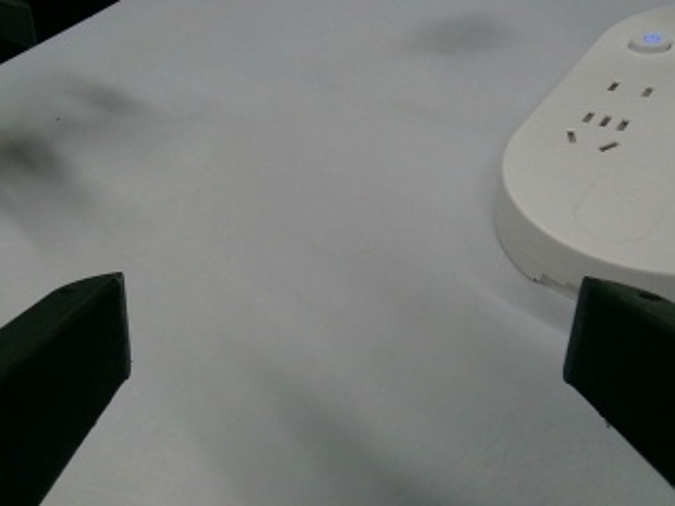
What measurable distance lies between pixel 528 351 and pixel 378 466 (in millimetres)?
67

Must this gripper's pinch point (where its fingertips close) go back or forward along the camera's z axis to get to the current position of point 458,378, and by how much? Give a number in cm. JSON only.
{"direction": "forward", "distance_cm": 5.5}

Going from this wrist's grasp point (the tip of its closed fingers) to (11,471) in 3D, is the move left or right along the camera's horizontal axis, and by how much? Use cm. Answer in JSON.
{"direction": "left", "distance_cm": 4.1}

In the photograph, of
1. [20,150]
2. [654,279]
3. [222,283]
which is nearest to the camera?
[654,279]

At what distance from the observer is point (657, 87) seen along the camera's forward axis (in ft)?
0.65

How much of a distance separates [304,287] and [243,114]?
0.15 metres

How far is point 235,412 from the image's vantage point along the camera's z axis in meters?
0.17

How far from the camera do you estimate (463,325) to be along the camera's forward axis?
18.1 centimetres

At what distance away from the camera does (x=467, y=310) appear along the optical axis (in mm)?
184

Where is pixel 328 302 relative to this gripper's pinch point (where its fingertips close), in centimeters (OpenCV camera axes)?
(-0.4, 1.5, 8.5)

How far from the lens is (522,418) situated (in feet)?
0.51

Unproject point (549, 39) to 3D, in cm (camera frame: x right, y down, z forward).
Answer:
(12.9, -13.2, 29.1)

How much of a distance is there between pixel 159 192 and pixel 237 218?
63mm

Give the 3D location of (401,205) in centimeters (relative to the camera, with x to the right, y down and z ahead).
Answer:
(3.1, -2.3, 22.6)

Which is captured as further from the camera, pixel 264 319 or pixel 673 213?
pixel 264 319

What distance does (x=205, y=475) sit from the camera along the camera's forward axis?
0.16m

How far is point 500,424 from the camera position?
0.16 meters

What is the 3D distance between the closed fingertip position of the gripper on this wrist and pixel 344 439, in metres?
0.08

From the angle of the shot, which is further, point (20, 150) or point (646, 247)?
point (20, 150)

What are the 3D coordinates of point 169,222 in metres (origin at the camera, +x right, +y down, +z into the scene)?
(-0.094, -0.017, 0.251)

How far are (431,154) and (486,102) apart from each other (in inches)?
2.03

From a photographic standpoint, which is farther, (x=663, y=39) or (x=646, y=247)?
(x=663, y=39)

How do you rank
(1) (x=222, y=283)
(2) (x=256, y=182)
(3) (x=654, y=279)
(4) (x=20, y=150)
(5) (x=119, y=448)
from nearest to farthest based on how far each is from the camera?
(3) (x=654, y=279) < (5) (x=119, y=448) < (1) (x=222, y=283) < (2) (x=256, y=182) < (4) (x=20, y=150)

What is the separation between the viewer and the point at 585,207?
167mm

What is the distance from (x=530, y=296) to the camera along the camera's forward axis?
18.4cm

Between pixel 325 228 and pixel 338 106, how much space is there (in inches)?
4.07

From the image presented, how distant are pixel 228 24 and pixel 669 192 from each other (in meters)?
0.37
